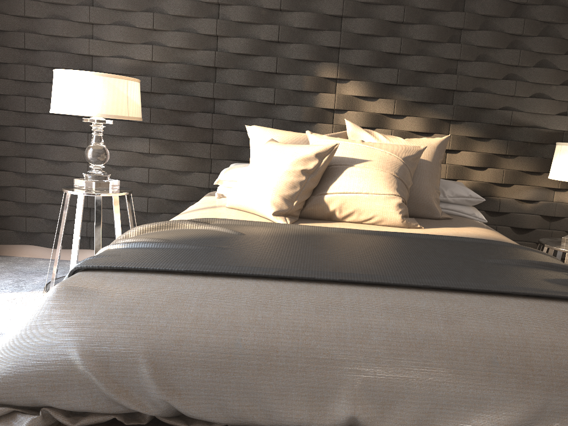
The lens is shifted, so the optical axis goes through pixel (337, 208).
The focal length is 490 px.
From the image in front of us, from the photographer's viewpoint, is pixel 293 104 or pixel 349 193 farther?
pixel 293 104

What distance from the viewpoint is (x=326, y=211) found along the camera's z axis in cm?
230

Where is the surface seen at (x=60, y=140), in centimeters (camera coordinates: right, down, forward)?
(-184, -45, 324)

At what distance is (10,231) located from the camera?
3.29 metres

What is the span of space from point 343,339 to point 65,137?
9.22 ft

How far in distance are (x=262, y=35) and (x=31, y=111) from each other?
158cm

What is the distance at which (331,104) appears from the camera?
324 centimetres

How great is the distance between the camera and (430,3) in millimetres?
3168

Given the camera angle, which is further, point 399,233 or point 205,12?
point 205,12

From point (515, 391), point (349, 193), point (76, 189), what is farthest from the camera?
point (76, 189)

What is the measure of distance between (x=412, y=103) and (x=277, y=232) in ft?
5.79

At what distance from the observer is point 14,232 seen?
3302mm

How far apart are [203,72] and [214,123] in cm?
33

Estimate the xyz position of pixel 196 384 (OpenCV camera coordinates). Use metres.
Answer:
(-0.34, 0.43, 1.19)

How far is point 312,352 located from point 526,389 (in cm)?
55

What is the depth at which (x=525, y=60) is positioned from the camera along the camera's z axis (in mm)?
3253

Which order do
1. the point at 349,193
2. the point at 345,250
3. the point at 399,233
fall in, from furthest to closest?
the point at 349,193
the point at 399,233
the point at 345,250

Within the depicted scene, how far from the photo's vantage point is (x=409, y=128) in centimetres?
330

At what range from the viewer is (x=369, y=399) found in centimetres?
121

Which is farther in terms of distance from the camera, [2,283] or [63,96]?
[2,283]

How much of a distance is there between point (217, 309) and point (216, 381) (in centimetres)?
18

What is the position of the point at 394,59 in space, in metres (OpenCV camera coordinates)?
(0.38, -0.99, 3.25)

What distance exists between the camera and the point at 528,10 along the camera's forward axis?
10.6ft
